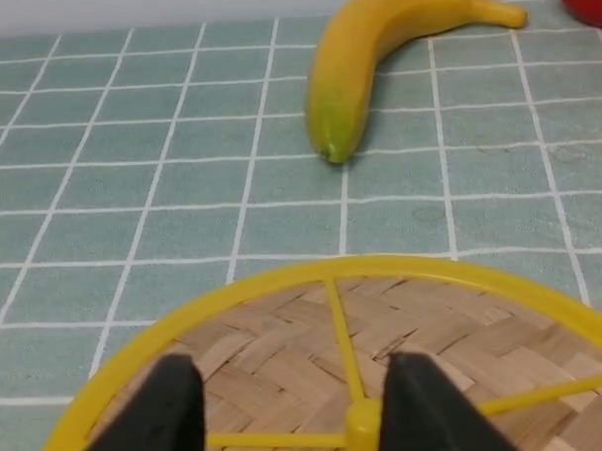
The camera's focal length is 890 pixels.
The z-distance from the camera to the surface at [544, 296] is 32.1 cm.
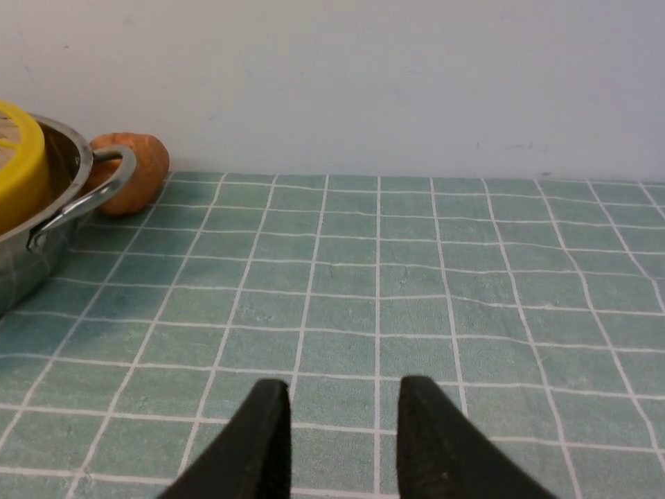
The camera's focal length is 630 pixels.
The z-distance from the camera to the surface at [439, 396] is 10.5 cm.
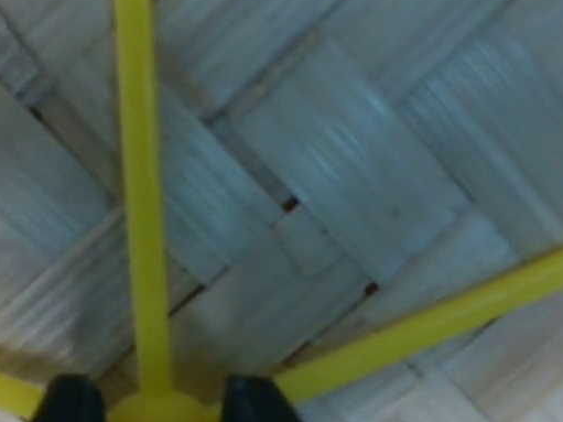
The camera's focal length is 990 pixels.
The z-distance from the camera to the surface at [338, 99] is 12.6 cm.
